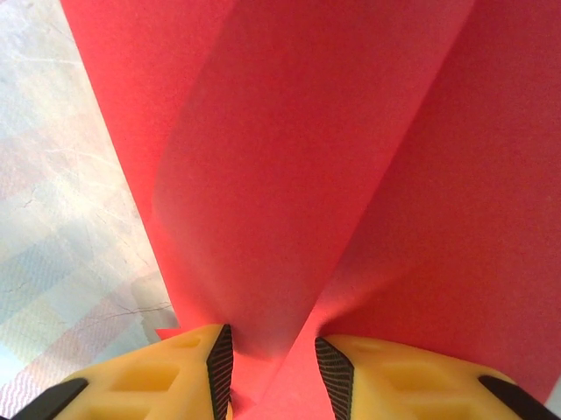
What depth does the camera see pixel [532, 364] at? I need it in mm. 64
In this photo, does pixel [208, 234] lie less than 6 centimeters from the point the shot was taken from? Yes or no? no
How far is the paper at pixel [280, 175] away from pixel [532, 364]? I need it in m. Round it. 0.06
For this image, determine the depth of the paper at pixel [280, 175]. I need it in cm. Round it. 6
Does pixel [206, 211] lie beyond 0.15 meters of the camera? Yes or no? no
